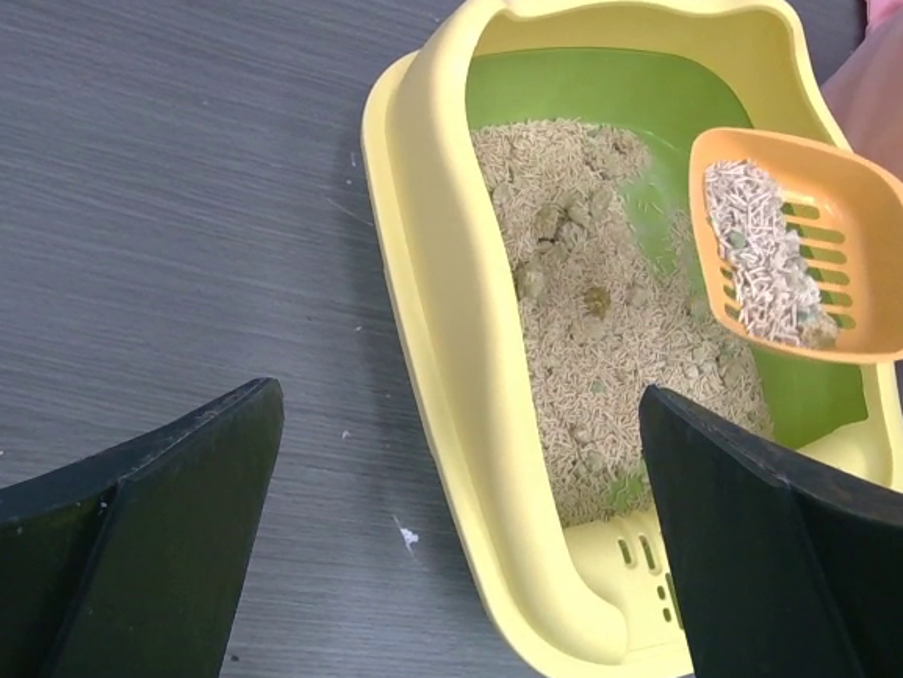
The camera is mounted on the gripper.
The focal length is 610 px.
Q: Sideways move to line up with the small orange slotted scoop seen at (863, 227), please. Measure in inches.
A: Looks like 7.2in to the right.
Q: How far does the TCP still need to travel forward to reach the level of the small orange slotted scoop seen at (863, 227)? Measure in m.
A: About 0.129m, forward only.
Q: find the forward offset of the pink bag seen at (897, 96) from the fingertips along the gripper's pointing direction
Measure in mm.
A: 272mm along the approach axis.
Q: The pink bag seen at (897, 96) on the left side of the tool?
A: no
